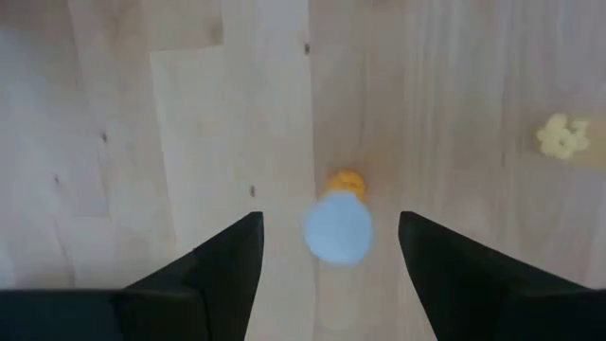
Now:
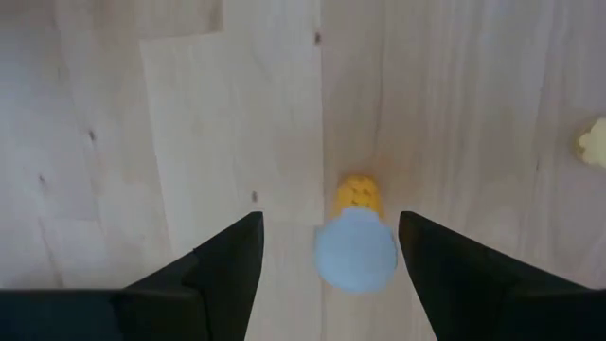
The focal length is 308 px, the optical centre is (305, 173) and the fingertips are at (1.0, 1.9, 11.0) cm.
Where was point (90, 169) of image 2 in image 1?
[102, 169]
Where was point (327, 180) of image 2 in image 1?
[317, 175]
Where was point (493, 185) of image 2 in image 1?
[465, 177]
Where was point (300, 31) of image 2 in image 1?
[292, 42]
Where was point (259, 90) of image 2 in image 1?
[256, 96]
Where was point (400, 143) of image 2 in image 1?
[381, 141]
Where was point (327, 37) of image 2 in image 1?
[316, 47]
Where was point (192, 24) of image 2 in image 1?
[197, 37]
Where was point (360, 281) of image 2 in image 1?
[344, 255]
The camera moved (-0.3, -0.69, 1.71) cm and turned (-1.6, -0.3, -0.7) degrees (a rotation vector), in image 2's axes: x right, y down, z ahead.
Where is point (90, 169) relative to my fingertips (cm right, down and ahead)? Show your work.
Same point in image 1: (102, 169)
Lens distortion: small
With the camera's turn undone = (102, 169) rotated by (1.6, 0.3, 0.7) degrees = (104, 158)
Disparity in x = 104 - 90 = 14 px
Pixels from centre = 104 - 305 = -201 px
Depth = (focal length * move right - pixels from centre * move ahead) / disparity = (308 * (-0.3) - (-201) * 1.71) / 14 = (-92.4 - (-343.71)) / 14 = 251.31 / 14 = 18.0 cm
Right of the camera: about -12.8 cm
Down from the camera: about -0.2 cm
From the fingertips = (right, down, depth) - fingertips = (-12.8, -0.2, 18.0) - (1.0, 1.9, 11.0) = (-13.8, -2.1, 7.0) cm
Between the fingers? no
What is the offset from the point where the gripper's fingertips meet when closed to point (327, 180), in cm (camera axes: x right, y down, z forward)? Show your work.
Same point in image 1: (317, 175)
Lens distortion: small
With the camera's turn undone = (317, 175) rotated by (1.6, 0.3, 0.7) degrees = (319, 167)
Disparity in y = 167 - 180 = -13 px
Pixels from centre = 167 - 173 = -6 px
Depth = (focal length * move down - pixels from centre * move ahead) / disparity = (308 * (-0.69) - (-6) * 1.71) / (-13) = (-212.52 - (-10.26)) / (-13) = -202.26 / (-13) = 15.6 cm
Right of the camera = (x - centre x) * depth / focal length = (327 - 305) * 15.6 / 308 = 1.1 cm
Down from the camera = (y - centre y) * depth / focal length = (180 - 173) * 15.6 / 308 = 0.4 cm
From the fingertips = (right, down, depth) - fingertips = (1.1, 0.4, 15.6) - (1.0, 1.9, 11.0) = (0.1, -1.5, 4.6) cm
Between the fingers? no
